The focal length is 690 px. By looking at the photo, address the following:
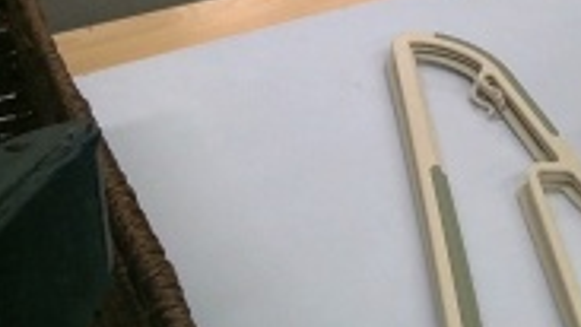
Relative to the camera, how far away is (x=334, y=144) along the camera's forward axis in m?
0.403

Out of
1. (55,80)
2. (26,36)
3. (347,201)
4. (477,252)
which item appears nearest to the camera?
(55,80)

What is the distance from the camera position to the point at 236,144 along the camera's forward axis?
1.324 ft

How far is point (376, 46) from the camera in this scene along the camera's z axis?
487 mm

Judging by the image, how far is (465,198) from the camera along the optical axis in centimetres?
36.9

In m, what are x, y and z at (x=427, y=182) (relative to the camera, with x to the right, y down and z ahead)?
(0.073, 0.010, 0.365)

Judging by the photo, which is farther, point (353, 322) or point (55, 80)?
point (353, 322)

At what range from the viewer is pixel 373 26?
0.508 m

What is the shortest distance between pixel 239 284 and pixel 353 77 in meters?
0.184

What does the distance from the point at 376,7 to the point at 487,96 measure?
0.140 m

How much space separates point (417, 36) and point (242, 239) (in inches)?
8.04

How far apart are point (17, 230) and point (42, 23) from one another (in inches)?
8.71

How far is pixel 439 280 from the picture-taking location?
1.044 feet

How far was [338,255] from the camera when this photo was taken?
1.111ft

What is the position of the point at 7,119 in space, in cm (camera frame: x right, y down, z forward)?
(-14.9, -2.4, 37.9)

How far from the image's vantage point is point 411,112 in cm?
40.7

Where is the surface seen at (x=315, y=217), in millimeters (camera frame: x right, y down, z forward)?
(14, 27, 359)

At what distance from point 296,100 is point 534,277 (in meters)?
0.185

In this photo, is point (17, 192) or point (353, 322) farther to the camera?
point (353, 322)

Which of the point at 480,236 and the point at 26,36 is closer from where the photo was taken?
the point at 26,36

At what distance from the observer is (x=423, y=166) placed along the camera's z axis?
0.374 m

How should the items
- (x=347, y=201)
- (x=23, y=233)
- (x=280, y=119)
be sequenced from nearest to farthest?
(x=23, y=233)
(x=347, y=201)
(x=280, y=119)

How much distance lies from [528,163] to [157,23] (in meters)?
0.310
